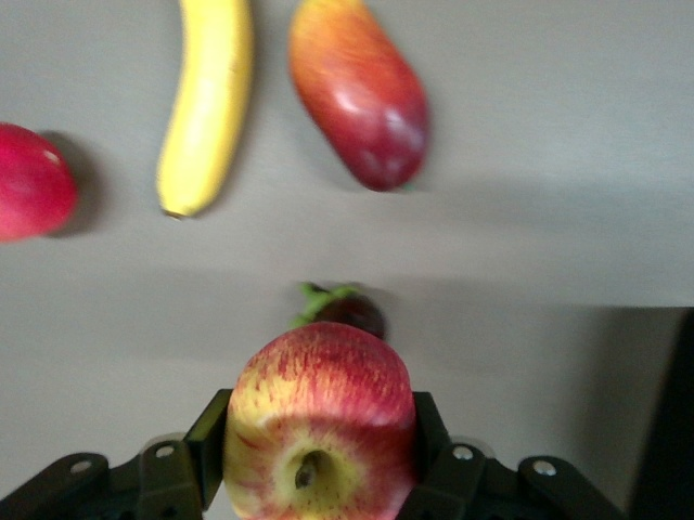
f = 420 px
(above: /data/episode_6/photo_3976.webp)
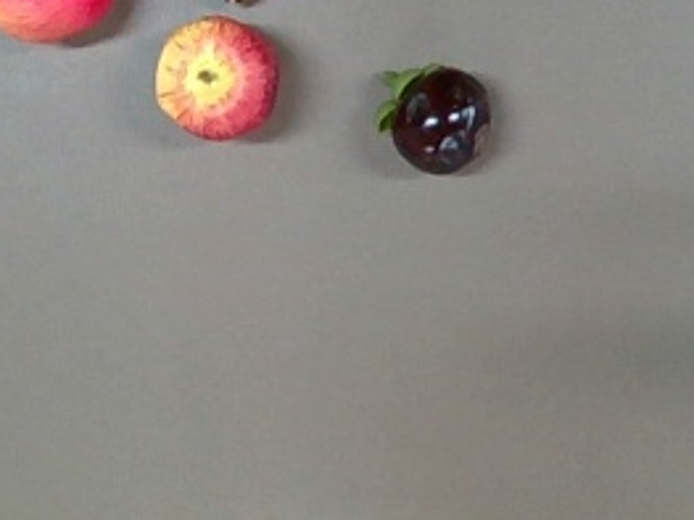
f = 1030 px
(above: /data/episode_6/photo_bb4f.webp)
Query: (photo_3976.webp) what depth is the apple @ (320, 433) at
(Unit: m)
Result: 0.128 meters
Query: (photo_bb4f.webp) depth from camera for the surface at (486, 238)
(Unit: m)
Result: 0.631 meters
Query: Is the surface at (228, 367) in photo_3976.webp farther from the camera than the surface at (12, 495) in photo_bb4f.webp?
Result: No
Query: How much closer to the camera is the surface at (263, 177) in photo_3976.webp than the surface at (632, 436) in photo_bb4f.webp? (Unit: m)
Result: 0.350 meters
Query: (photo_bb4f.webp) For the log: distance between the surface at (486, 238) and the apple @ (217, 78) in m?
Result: 0.192 meters
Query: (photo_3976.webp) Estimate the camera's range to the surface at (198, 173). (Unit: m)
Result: 0.264 meters
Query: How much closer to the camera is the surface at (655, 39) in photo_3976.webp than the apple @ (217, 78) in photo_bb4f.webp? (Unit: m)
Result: 0.300 meters
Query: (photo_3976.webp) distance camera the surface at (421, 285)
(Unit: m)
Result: 0.307 meters
